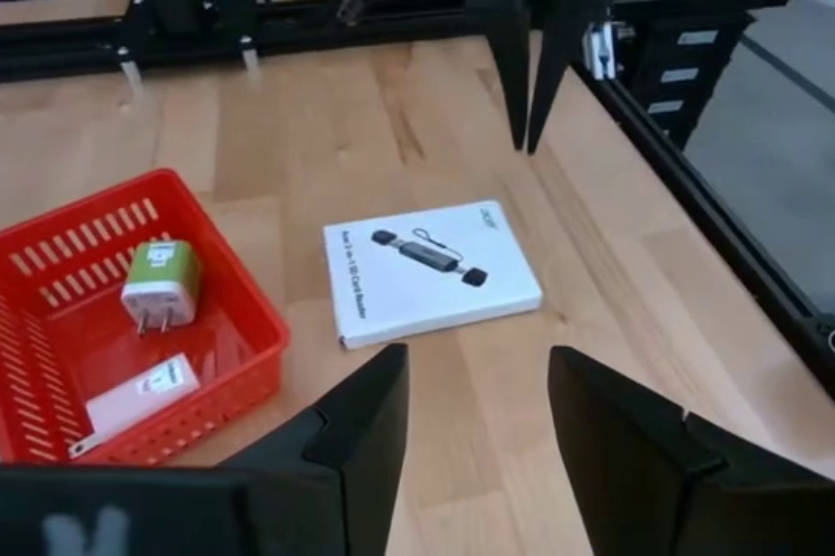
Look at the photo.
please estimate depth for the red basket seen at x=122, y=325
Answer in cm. About 28.9 cm.
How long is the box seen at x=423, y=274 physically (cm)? About 11.8 cm.
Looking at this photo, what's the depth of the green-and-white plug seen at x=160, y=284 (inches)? Close to 10.5 in.
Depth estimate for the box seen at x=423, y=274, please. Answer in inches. Maybe 11.8 in.
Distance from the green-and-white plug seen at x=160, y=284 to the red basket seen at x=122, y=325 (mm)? Estimated: 46 mm.
